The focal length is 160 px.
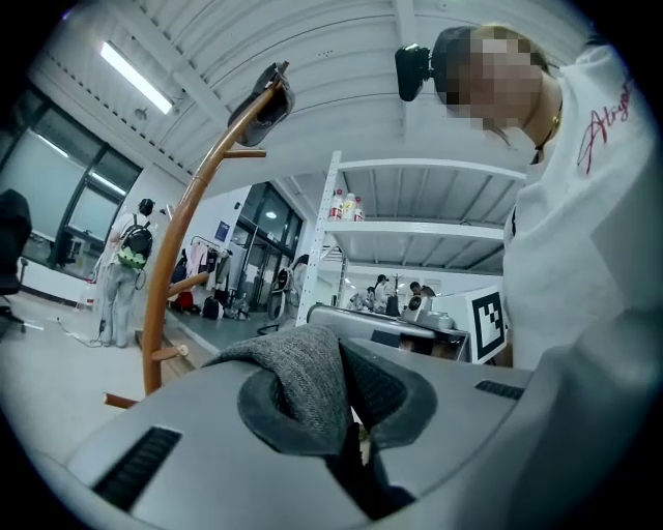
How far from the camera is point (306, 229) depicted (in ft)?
22.11

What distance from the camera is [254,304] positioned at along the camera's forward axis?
4496mm

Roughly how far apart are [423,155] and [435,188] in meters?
1.03

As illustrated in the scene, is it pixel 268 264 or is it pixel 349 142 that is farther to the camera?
pixel 268 264

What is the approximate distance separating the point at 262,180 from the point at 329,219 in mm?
2147

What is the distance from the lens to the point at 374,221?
1.35 meters

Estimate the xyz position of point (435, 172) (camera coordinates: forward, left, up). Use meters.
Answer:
(0.747, -0.618, 0.547)

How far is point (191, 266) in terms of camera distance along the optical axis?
2384mm

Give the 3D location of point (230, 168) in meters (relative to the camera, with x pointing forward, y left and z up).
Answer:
(2.124, 1.690, 1.625)

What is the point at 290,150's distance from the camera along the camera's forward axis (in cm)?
181.4

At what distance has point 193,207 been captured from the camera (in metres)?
0.20

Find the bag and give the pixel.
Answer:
[300, 378]

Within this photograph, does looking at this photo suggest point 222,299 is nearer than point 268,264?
Yes

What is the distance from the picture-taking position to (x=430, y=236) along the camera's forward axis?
60.5 cm

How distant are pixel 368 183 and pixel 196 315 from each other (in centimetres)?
357.8

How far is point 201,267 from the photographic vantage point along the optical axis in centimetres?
254.9

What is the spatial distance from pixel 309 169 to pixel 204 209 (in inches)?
102.60

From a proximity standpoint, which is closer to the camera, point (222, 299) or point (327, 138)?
point (327, 138)
